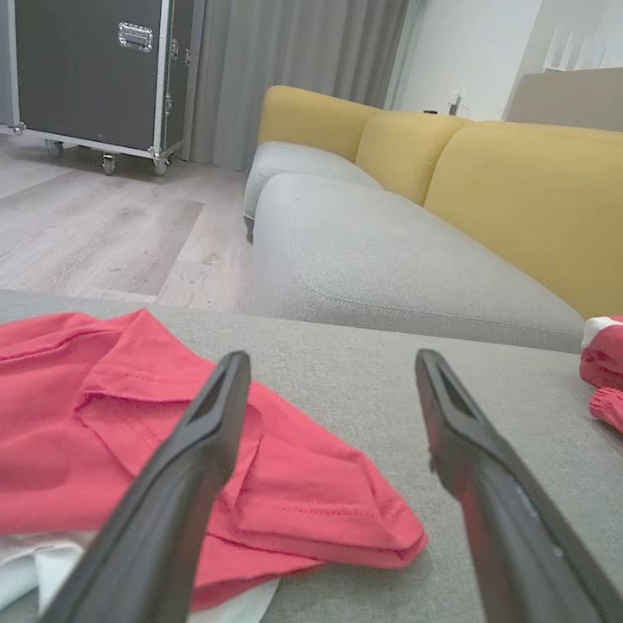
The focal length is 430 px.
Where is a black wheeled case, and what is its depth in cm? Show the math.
Position in the image: (95, 77)
Edges: (17, 87), (167, 87)
Span in the image = 167 - 17 = 150 px
Actual span ≈ 71.1 cm
Depth = focal length * actual span / span in the image = 430 * 71.1 / 150 = 203.8 cm
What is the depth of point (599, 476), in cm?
26.8
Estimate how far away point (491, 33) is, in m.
1.86
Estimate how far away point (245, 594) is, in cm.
15.4
